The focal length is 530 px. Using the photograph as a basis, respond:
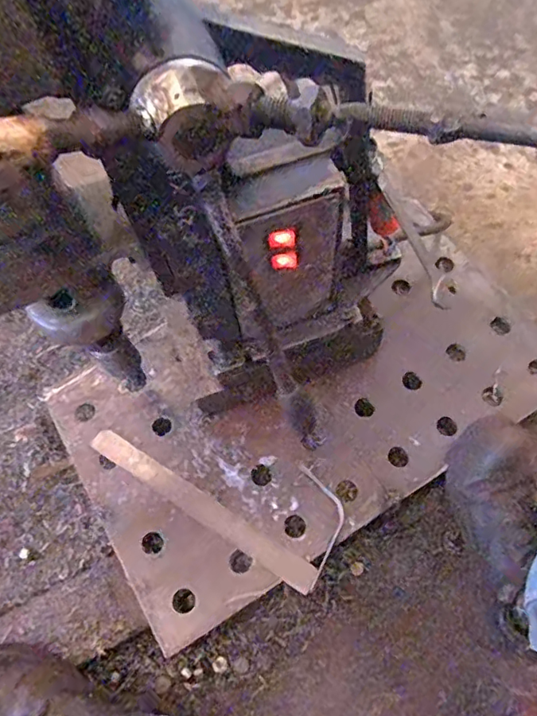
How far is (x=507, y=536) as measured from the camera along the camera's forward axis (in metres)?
0.60

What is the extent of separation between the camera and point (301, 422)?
0.66 metres

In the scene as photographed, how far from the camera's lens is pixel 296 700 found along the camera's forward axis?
621 millimetres

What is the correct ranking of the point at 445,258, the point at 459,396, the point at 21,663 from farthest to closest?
the point at 445,258 > the point at 459,396 > the point at 21,663

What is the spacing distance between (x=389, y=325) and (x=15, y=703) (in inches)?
24.17

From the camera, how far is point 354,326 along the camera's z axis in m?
0.61

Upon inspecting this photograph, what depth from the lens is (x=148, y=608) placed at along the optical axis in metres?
0.58

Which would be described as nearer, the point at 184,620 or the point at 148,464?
the point at 184,620

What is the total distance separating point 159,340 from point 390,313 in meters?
0.32

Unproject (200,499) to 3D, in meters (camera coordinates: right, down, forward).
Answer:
(-0.082, 0.170, 0.632)

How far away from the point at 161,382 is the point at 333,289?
27.1 centimetres

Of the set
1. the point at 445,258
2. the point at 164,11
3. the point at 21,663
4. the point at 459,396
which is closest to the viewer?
the point at 164,11

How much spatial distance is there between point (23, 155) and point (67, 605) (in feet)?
1.86

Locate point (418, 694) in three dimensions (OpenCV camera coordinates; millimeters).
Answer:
(181, 406, 619)

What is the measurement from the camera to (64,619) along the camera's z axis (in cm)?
63.0

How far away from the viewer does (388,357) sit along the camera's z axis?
2.300ft

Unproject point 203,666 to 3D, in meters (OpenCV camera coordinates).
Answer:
(-0.079, 0.375, 0.633)

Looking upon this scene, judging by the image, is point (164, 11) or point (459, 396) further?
point (459, 396)

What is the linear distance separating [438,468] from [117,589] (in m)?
0.42

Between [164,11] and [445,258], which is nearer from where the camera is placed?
[164,11]

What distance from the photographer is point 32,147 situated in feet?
0.81

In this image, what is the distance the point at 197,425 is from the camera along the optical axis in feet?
2.21

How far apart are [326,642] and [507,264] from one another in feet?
2.11
